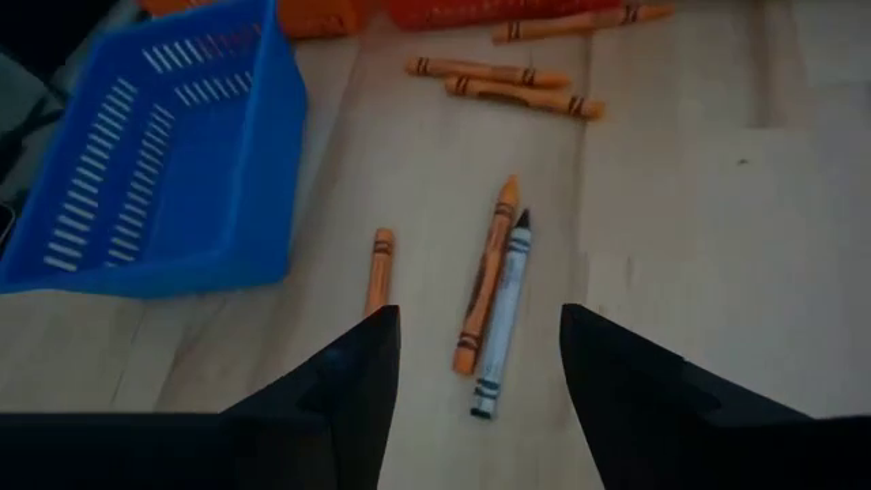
Along the approach vector, what's the offset from the TCP to the orange crayon at pixel (470,342)? 5.6 centimeters
Along the approach vector, what's the offset from the TCP to the grey-white crayon at pixel (500,327)? 5.9 centimeters
Along the approach vector, what's the offset from the TCP to the blue basket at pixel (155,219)? 14.4 centimeters
Which way is the blue basket, left or right of the gripper jaws? left
how much do i slide the jaws over and up or down so they're lined up on the grey-white crayon at pixel (500,327) right 1.4 centimeters, down 3.7 centimeters
wrist view, fingers at the orange crayon at pixel (470,342), up or down? down
